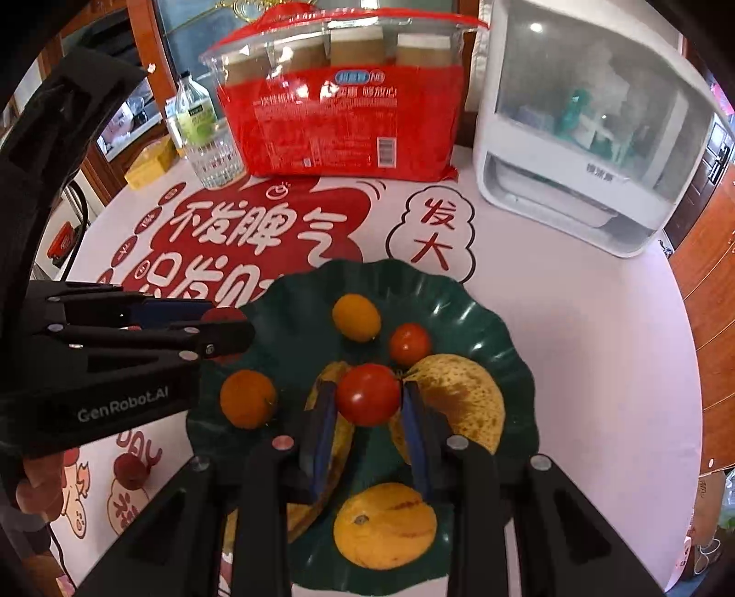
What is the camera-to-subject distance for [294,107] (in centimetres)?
23.8

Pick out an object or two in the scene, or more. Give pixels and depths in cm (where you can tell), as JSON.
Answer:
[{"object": "red tomato", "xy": [368, 393], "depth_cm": 10.7}, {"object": "white plastic box", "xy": [584, 138]}, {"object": "dark green scalloped plate", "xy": [478, 317], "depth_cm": 19.2}, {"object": "small tomato", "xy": [410, 344], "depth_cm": 18.5}, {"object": "yellow pear", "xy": [464, 404], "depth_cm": 12.6}, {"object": "yellow fruit", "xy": [385, 524], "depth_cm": 10.8}]

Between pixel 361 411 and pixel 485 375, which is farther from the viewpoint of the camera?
pixel 485 375

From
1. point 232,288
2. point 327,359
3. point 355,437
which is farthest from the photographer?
point 232,288

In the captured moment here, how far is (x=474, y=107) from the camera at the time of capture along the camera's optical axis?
0.290 meters

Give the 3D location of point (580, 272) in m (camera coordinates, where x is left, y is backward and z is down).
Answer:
(-0.232, -0.241, -0.048)

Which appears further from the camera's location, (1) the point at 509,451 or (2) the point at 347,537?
(1) the point at 509,451

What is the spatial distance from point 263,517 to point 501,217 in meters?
0.332

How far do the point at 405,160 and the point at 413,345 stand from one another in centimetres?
22.7

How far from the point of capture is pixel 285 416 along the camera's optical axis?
181 millimetres

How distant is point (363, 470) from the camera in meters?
0.161

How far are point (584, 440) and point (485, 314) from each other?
0.139 metres

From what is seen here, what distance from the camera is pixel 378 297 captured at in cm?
21.7

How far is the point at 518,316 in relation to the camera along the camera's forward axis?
22.0cm

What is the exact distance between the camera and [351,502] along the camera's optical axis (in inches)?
4.95

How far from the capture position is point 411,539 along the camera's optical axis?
0.335ft

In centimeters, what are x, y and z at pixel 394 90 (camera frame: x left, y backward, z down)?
(-2.6, -21.2, -22.4)

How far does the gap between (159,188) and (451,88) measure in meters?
0.529
